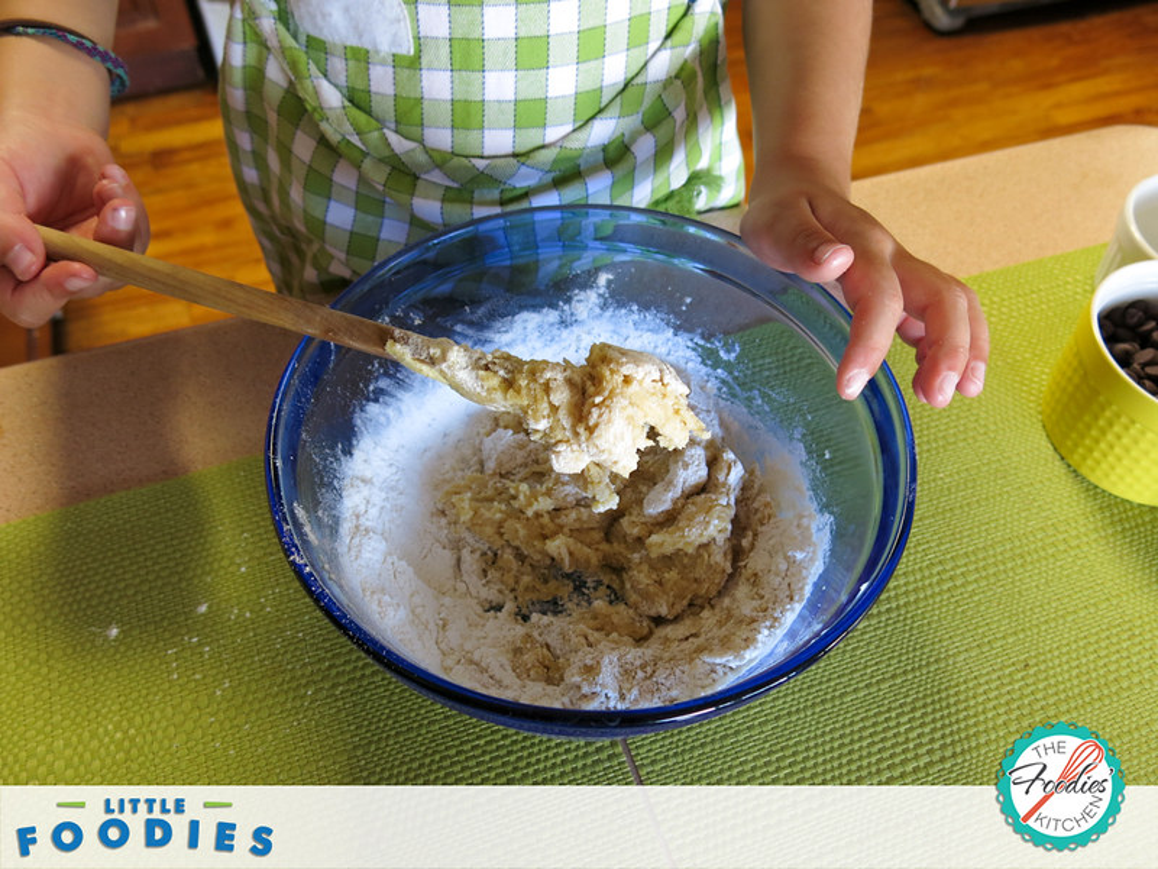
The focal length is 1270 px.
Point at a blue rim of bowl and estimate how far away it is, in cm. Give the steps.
Position in the image: (630, 716)
Endpoints: (282, 548), (908, 536)
Size in pixels = √((908 − 282)² + (548 − 536)²) = 626 px
Actual size ≈ 21.6 cm
Distance from the camera = focal length × actual size ÷ size in pixels = 1270 × 21.6 ÷ 626 = 43.8 cm
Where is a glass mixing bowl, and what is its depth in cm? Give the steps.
Position in the image: (675, 294)
Endpoints: (280, 385), (914, 451)
Size in pixels = √((914 − 280)² + (451 − 385)²) = 637 px
Actual size ≈ 28.0 cm
Distance from the camera = focal length × actual size ÷ size in pixels = 1270 × 28.0 ÷ 637 = 55.8 cm
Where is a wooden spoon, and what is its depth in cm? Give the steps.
Position in the image: (495, 383)
Endpoints: (44, 238), (704, 435)
Size in pixels = √((704 − 44)² + (435 − 238)²) = 689 px
Actual size ≈ 27.3 cm
Distance from the camera = focal length × actual size ÷ size in pixels = 1270 × 27.3 ÷ 689 = 50.3 cm
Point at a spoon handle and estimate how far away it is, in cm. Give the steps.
Position in the image: (227, 296)
Endpoints: (42, 238), (419, 342)
Size in pixels = √((419 − 42)² + (342 − 238)²) = 391 px
Actual size ≈ 15.0 cm
Distance from the camera = focal length × actual size ÷ size in pixels = 1270 × 15.0 ÷ 391 = 48.7 cm
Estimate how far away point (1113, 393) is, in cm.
56.0
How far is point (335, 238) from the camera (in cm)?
68.1
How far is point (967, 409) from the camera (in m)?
0.614
